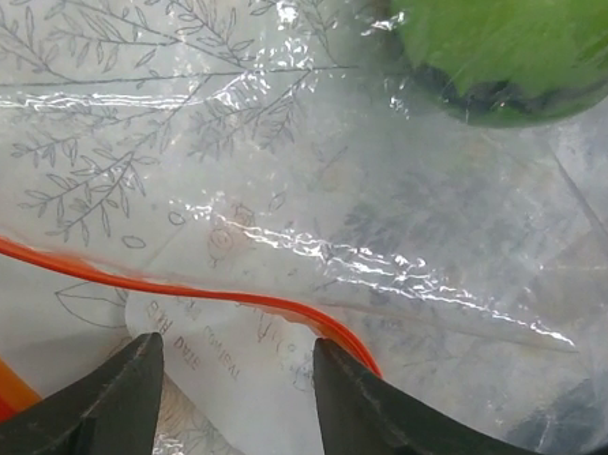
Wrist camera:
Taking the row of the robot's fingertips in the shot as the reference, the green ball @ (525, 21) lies above it.
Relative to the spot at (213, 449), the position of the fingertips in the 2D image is higher.
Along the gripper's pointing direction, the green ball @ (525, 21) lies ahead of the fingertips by 0.067 meters.
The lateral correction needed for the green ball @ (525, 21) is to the right.
